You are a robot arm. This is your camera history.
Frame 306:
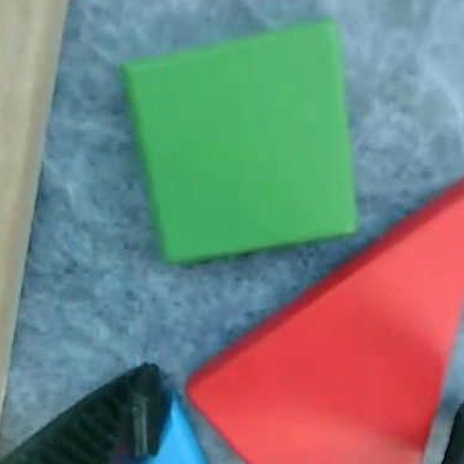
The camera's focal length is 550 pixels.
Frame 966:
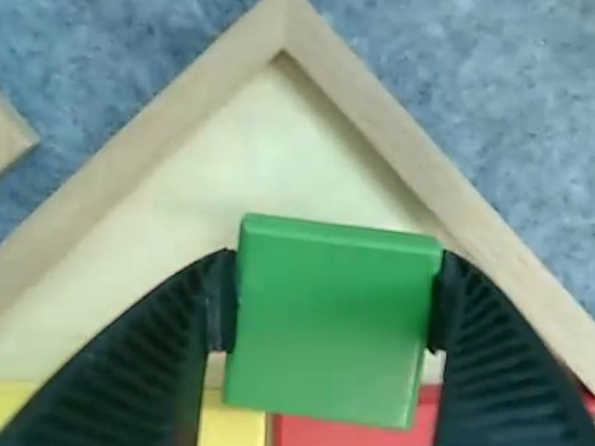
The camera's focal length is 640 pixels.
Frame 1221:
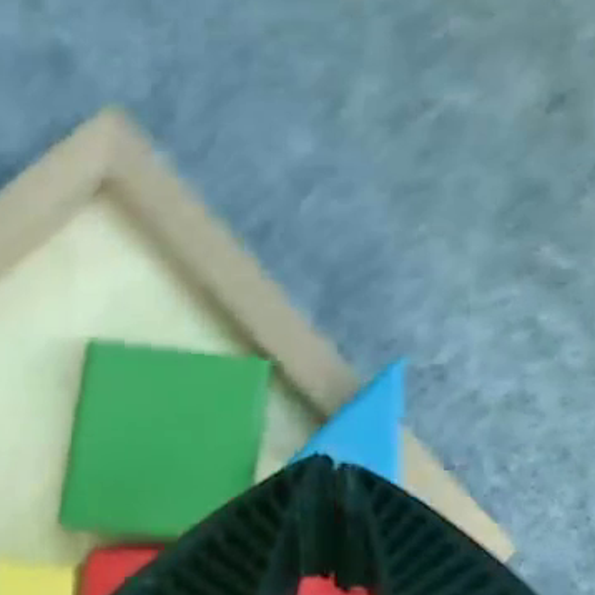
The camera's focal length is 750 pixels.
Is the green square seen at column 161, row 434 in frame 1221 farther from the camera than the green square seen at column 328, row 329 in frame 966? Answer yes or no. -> Yes.
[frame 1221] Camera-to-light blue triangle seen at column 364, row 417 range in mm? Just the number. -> 140
